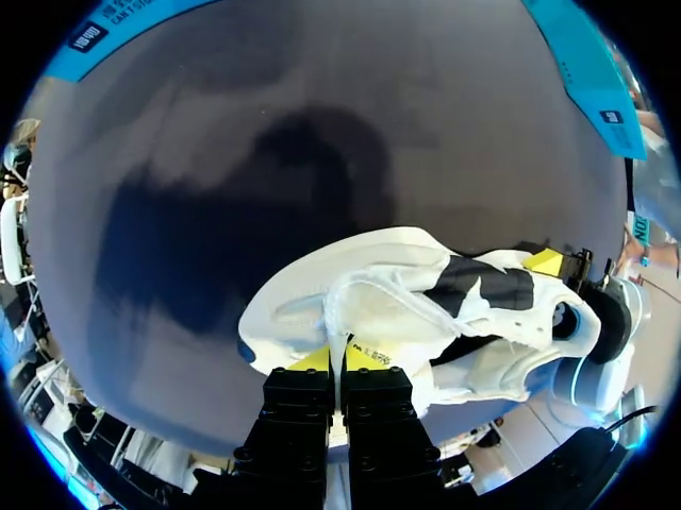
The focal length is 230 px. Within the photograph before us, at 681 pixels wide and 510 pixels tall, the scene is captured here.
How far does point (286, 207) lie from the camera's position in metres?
0.150

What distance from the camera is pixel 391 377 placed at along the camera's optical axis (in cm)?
8.1

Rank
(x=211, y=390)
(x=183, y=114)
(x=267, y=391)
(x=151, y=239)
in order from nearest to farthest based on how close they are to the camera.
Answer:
(x=267, y=391) → (x=183, y=114) → (x=151, y=239) → (x=211, y=390)

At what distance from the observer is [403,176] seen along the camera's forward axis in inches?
6.01

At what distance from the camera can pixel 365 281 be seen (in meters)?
0.113

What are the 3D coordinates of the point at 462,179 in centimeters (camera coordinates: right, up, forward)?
(10.2, 6.7, 15.7)

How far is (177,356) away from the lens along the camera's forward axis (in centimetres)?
17.2

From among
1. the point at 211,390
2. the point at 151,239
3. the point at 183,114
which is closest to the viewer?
the point at 183,114

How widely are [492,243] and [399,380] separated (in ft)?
0.556

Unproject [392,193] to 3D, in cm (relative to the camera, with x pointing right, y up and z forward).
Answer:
(3.9, 4.8, 15.5)

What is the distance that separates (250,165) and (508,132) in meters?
0.237

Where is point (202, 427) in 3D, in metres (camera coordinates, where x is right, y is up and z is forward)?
(-0.195, -0.240, 0.209)

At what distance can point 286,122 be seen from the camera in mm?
133

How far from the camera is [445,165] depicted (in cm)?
15.3

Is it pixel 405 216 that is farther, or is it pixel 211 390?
pixel 211 390

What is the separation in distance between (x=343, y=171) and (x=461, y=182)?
0.099 metres

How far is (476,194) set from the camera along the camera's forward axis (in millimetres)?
162

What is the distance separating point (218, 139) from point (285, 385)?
160 mm

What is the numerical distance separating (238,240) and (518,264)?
23.6 cm

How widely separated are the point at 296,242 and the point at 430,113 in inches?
5.80

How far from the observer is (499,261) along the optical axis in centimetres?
16.4

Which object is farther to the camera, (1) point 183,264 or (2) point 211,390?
(2) point 211,390
